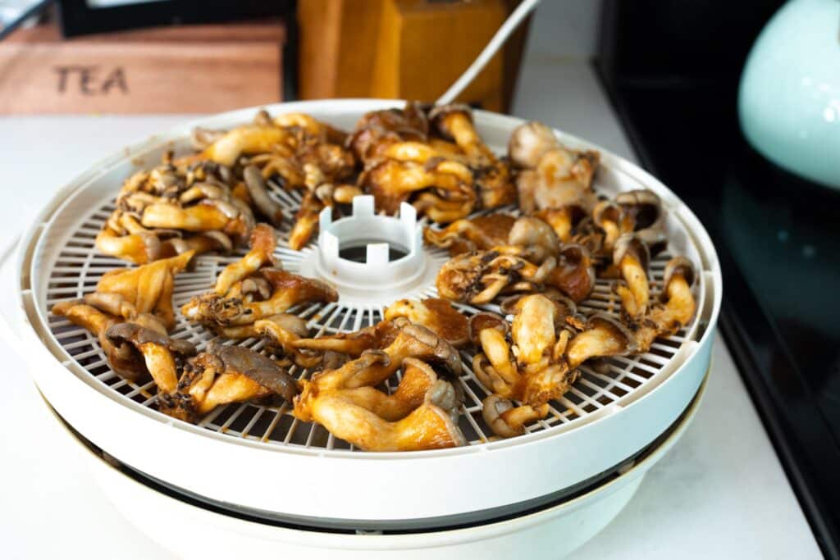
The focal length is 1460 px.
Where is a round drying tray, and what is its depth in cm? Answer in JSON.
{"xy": [304, 448], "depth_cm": 61.4}
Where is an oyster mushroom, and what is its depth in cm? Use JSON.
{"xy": [387, 432], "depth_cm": 62.4}
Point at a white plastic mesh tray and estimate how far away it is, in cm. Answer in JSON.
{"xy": [340, 316], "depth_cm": 74.2}
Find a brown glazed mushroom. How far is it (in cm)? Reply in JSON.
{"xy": [385, 412], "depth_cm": 64.2}
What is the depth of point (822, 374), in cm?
82.2
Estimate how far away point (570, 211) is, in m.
0.790
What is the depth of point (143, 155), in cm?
84.3
